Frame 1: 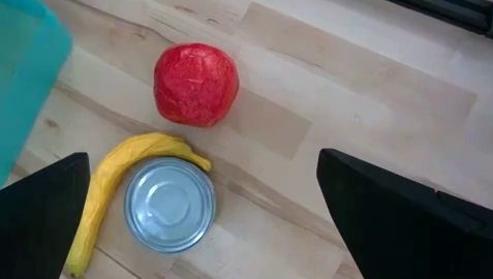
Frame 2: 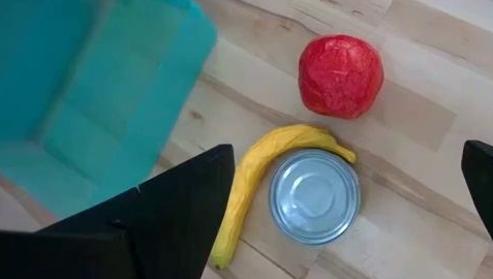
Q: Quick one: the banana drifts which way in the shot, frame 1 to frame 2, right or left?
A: right
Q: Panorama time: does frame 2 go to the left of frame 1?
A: yes
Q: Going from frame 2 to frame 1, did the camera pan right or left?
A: right
